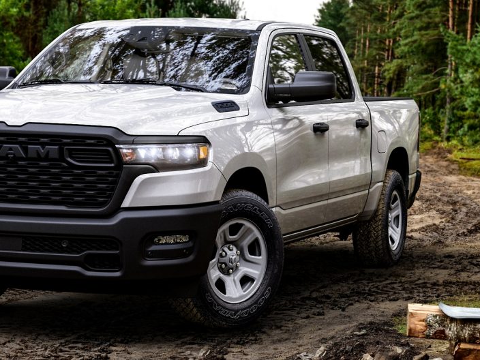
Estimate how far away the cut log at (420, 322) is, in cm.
487.1
